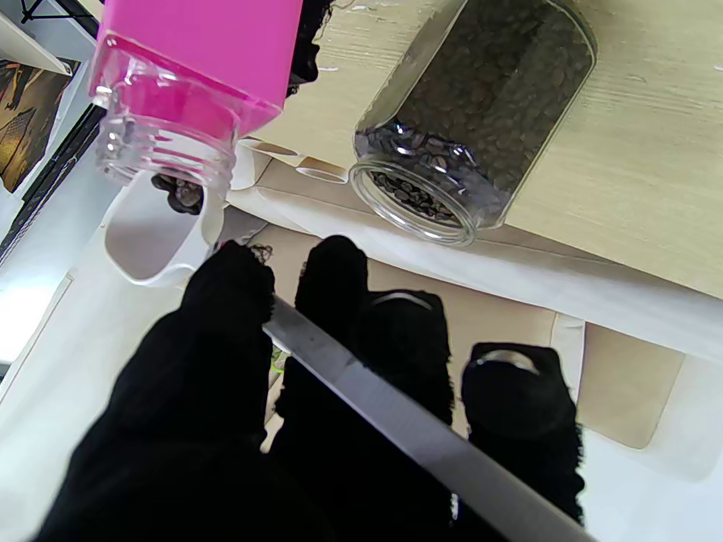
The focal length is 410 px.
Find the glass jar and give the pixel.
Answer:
[471,129]

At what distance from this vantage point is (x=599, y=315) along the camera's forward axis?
0.522m

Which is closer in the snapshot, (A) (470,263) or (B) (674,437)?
(B) (674,437)

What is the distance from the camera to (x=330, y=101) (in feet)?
1.721

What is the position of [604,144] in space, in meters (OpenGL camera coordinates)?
(0.189, 0.099, -0.353)

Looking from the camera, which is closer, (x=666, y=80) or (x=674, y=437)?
(x=666, y=80)

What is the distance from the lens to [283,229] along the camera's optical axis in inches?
32.09

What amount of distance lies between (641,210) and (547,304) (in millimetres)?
182

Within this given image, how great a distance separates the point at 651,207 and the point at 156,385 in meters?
0.440

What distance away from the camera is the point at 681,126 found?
30.3 centimetres

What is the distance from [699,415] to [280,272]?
1.967ft

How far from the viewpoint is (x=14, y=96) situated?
1.755 m

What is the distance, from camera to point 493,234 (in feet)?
2.022

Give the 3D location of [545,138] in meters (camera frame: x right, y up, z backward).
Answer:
(0.108, 0.079, -0.263)

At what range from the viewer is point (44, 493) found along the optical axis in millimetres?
735

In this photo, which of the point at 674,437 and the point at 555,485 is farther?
the point at 674,437

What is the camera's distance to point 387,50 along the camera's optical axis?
0.385 metres

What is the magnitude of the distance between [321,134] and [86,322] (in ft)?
2.397
